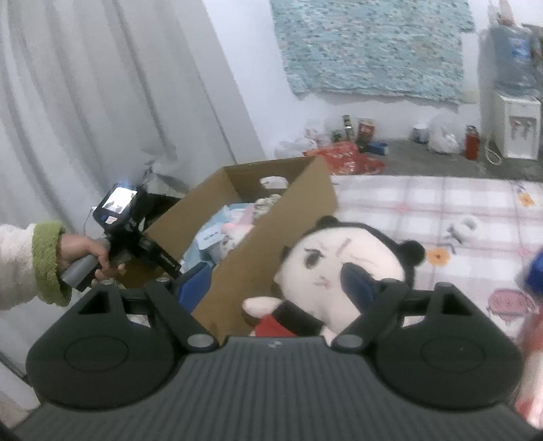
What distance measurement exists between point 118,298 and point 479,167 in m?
1.635

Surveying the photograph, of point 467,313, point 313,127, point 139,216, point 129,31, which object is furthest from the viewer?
point 313,127

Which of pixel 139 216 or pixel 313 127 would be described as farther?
pixel 313 127

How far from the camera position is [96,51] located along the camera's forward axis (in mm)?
1083

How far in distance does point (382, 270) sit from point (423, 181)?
0.307m

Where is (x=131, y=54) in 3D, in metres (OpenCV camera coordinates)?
(-0.920, -1.029, 1.253)

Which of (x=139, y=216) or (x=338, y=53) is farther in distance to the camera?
(x=338, y=53)

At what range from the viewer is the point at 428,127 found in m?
1.335

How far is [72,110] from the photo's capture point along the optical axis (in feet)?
3.543

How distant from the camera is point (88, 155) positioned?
1.226 m

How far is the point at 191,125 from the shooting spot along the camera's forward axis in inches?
61.68

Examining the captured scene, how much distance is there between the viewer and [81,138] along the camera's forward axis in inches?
46.14

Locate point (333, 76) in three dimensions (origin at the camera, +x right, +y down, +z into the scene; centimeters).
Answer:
(42.1, -91.9, 153.4)

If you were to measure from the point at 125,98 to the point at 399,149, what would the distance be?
184.3 centimetres

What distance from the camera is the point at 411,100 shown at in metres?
1.314

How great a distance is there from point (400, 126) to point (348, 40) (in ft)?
2.178

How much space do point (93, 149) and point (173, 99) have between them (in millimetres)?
613

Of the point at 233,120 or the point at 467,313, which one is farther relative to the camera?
the point at 233,120

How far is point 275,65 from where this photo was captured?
5.328 ft

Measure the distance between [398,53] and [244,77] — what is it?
0.980 m

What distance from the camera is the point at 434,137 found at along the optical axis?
1.308m

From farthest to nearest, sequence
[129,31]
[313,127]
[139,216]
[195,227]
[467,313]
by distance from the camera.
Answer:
[313,127], [129,31], [195,227], [139,216], [467,313]

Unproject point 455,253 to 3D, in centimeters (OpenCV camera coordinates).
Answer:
(29.4, 6.9, 32.5)
